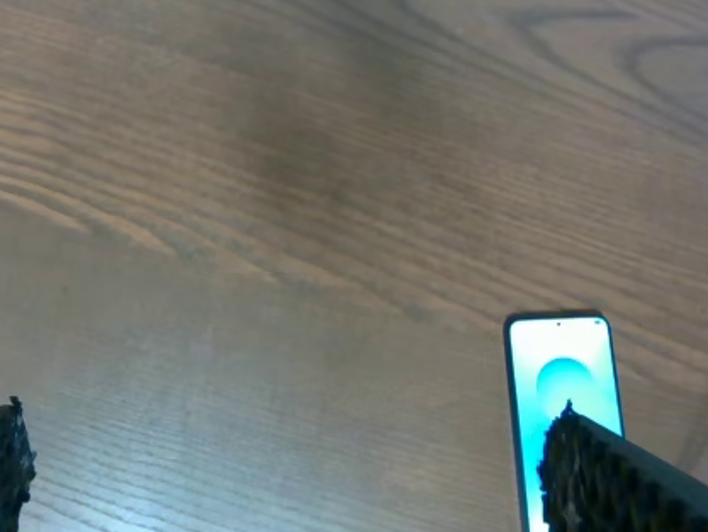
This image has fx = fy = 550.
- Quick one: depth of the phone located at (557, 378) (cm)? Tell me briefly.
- The phone located at (557, 378) sits 39.5 cm from the camera.
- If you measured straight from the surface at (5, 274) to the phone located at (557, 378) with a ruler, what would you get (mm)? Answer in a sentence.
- The phone located at (557, 378) lies at a distance from the surface at (5, 274) of about 376 mm.
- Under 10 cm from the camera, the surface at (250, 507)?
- no
